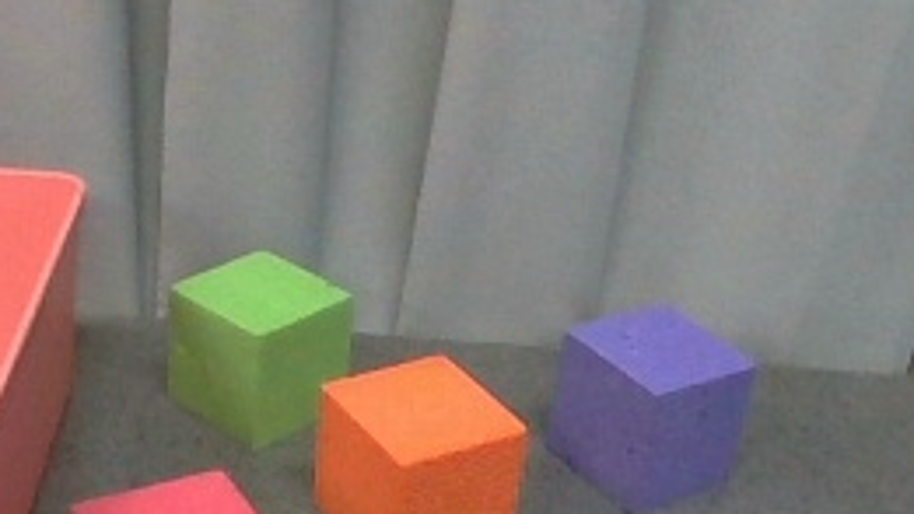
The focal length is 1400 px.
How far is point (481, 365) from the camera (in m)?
0.71
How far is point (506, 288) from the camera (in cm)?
71.2
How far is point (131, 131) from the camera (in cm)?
68.7
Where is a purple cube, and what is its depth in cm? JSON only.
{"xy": [653, 396], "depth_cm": 57.8}
